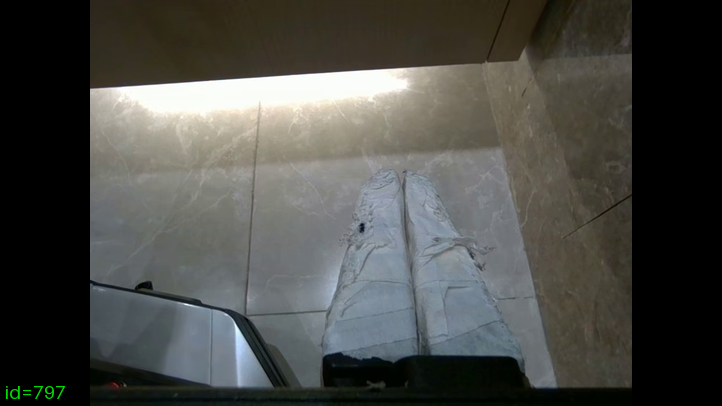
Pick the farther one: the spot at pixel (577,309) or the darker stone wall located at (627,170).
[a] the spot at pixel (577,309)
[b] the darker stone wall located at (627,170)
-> a
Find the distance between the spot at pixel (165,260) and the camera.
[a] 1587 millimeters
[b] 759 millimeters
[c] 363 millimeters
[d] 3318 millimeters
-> b
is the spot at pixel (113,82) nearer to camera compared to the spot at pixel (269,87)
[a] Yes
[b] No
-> a
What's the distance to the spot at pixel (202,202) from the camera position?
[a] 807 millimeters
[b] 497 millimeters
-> a
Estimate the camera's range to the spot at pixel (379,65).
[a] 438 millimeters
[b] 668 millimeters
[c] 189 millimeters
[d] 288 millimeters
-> b
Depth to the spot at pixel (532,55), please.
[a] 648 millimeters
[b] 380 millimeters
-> a
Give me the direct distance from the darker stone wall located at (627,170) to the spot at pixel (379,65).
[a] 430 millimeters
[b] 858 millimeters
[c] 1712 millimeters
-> a
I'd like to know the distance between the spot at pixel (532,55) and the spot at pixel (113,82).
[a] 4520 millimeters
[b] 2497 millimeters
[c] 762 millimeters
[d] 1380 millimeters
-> c
